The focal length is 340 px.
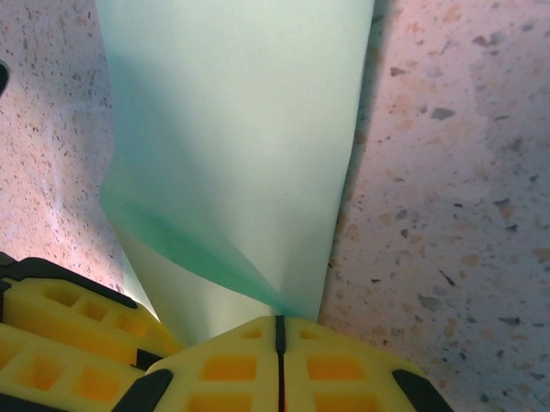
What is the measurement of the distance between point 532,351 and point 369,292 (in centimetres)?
3.2

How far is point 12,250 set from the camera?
24.3 centimetres

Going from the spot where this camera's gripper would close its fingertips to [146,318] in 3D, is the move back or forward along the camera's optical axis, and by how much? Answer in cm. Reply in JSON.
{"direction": "forward", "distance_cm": 2.2}

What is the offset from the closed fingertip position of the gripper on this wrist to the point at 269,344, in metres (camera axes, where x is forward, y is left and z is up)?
(-0.020, 0.003, 0.005)

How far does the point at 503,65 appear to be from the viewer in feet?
0.179

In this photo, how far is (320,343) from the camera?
0.240 feet

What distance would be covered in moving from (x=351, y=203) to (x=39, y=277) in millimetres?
100

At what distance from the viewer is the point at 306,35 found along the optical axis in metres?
0.072

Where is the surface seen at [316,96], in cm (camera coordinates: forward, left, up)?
(7.4, -0.9, 2.5)

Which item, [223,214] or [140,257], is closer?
[223,214]

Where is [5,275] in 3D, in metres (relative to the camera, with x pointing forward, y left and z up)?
(0.099, 0.080, -0.020)

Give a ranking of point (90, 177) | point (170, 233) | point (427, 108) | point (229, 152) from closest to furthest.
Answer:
point (427, 108), point (229, 152), point (170, 233), point (90, 177)

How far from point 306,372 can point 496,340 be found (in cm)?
3.9

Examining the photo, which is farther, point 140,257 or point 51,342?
point 140,257

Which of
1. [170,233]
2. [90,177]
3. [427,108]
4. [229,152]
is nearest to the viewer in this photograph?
[427,108]

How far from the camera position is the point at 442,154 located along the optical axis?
63 millimetres

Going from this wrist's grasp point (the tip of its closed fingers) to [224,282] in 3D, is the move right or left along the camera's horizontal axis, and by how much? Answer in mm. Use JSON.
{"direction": "left", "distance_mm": 18}

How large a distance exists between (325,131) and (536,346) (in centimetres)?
5.9

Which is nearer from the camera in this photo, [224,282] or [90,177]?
[224,282]

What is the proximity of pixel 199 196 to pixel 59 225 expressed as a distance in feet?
0.400

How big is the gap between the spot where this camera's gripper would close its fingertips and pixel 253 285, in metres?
0.016

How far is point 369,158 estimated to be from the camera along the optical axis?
72 millimetres

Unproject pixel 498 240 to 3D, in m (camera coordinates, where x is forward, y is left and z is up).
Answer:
(0.062, -0.041, -0.006)

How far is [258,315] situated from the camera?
0.336 ft

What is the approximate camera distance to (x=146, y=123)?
0.110 m

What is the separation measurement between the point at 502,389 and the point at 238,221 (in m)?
0.072

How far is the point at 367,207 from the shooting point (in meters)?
0.075
